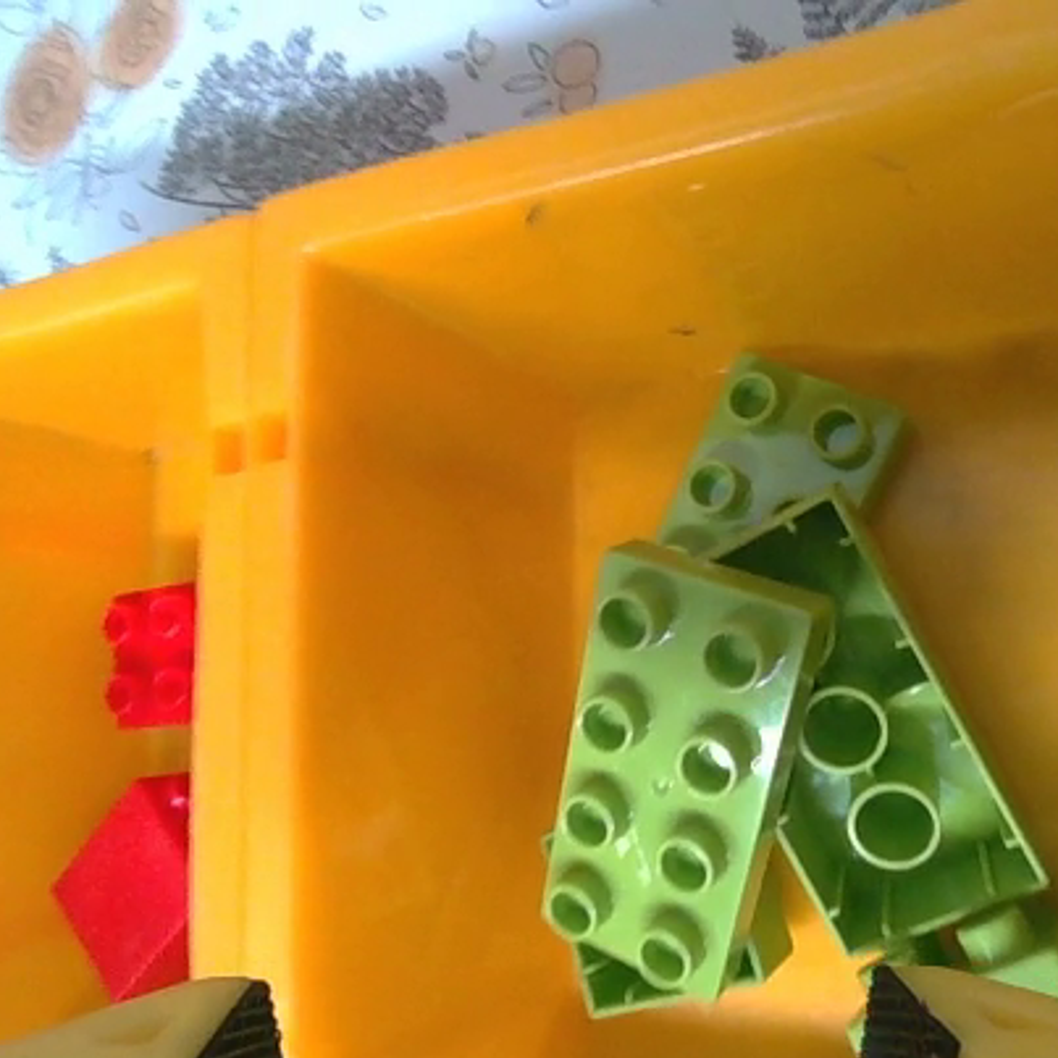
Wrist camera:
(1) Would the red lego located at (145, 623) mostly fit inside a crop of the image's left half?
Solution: yes
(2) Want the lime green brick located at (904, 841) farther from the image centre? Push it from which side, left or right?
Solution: left
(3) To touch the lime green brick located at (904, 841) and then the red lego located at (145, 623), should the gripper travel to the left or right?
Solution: left
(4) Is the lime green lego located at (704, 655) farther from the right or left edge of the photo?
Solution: left
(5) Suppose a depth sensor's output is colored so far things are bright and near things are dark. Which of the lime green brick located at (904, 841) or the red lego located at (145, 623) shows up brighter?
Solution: the red lego
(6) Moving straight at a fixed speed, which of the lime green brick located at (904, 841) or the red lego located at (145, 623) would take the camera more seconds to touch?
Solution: the red lego
